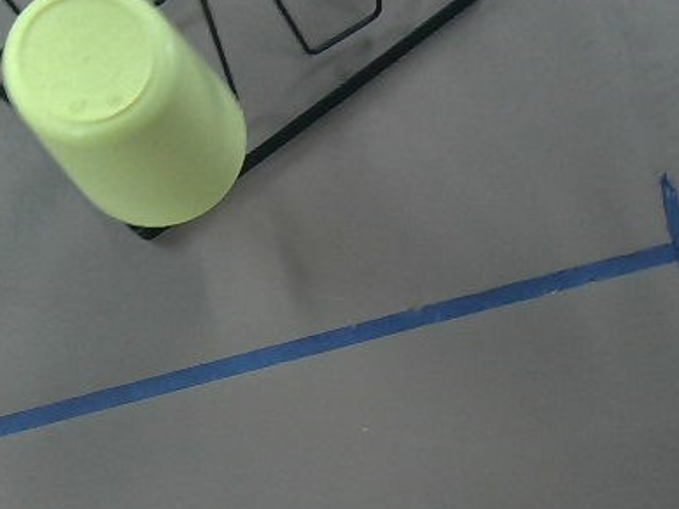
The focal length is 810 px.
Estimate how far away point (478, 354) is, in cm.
40.2
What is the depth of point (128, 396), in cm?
41.5
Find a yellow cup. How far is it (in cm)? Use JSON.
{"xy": [142, 125], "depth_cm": 27.0}
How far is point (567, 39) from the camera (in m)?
0.420
